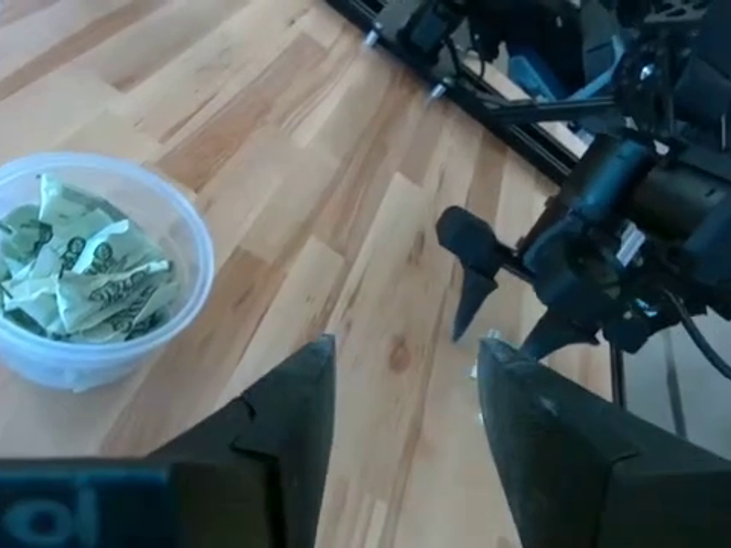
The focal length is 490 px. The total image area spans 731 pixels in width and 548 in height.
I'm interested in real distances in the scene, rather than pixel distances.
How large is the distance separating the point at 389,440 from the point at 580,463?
11.82 inches

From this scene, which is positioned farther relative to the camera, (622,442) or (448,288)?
(448,288)

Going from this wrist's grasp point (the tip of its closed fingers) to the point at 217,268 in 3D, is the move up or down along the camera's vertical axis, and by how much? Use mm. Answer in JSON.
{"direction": "up", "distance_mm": 24}

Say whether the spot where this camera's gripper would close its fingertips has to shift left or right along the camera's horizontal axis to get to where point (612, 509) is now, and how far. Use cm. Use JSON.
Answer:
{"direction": "right", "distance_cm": 2.0}

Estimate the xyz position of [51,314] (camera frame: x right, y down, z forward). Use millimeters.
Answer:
(-132, 17, 207)

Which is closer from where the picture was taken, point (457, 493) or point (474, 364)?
point (457, 493)

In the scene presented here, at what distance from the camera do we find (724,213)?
292mm

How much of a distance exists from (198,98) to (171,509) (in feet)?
1.442

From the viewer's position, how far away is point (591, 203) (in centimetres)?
35.6

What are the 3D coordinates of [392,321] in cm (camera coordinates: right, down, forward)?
(2.2, 4.0, 41.0)

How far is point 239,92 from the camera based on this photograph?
0.455 meters

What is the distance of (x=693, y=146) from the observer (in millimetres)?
324

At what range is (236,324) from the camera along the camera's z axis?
1.102ft

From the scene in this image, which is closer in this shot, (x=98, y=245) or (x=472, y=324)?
(x=98, y=245)

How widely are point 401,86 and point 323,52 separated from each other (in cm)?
10.9

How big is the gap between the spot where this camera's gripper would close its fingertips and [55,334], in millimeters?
172

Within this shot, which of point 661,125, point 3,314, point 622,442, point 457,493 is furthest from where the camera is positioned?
point 457,493

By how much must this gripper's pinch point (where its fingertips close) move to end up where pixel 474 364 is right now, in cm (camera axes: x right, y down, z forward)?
(8.5, 6.0, 32.5)

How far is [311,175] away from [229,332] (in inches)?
7.07

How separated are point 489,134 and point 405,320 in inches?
14.71

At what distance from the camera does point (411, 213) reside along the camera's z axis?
497 mm

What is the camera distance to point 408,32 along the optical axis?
2.075ft

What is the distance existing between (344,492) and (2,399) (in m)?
0.199

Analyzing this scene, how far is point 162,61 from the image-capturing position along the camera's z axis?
42.3 centimetres

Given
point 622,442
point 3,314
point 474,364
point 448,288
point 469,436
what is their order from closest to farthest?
point 622,442 → point 3,314 → point 469,436 → point 474,364 → point 448,288

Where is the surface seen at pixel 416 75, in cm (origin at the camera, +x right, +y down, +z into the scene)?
(6.8, -26.2, 65.3)

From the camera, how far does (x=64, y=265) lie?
0.214 meters
